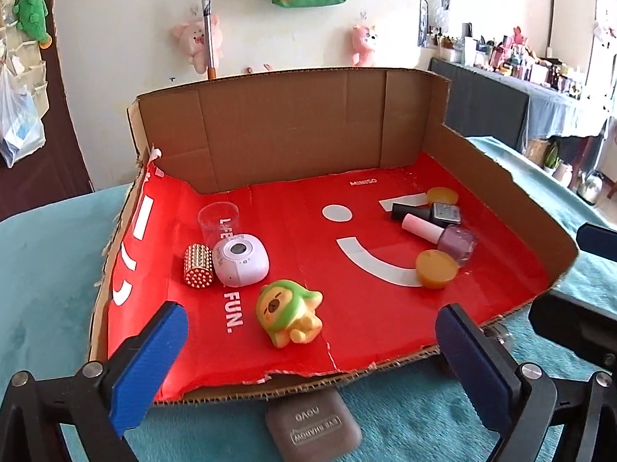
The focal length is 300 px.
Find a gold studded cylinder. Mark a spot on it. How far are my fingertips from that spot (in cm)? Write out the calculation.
Where the fingertips would meet: pixel (309, 298), depth: about 13.1 cm
Gold studded cylinder: pixel (199, 270), depth: about 23.3 cm
Ahead = object depth - fingertip depth = 23.3 - 13.1 = 10.2 cm
Right of the fingertips: about -8.9 cm
Down from the fingertips: about 0.7 cm
Distance = sqrt(ahead^2 + right^2 + down^2) = sqrt(10.2^2 + (-8.9)^2 + 0.7^2) = 13.6 cm
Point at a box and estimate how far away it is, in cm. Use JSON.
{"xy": [355, 118], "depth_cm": 34.6}
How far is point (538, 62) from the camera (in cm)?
133.5
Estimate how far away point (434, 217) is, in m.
0.290
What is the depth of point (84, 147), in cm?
113.7
